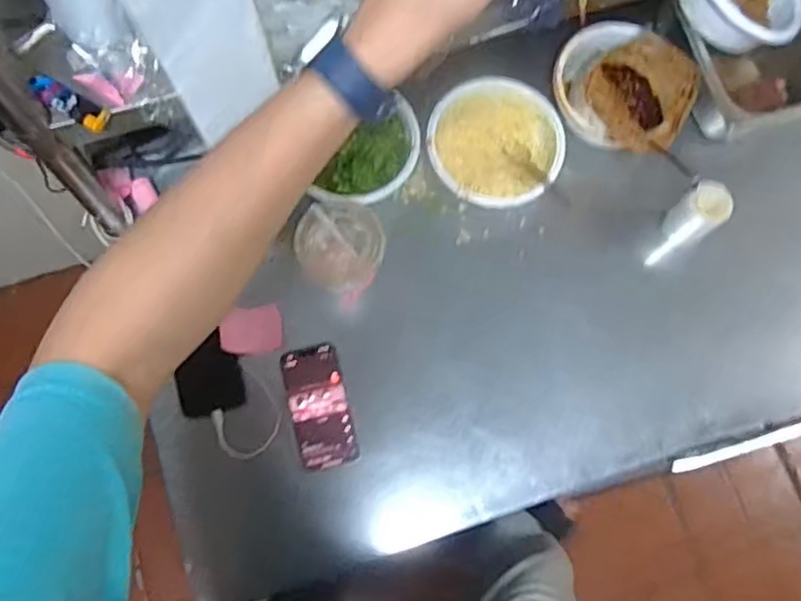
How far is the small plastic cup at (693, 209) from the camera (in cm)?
83.6
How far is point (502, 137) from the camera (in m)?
0.833
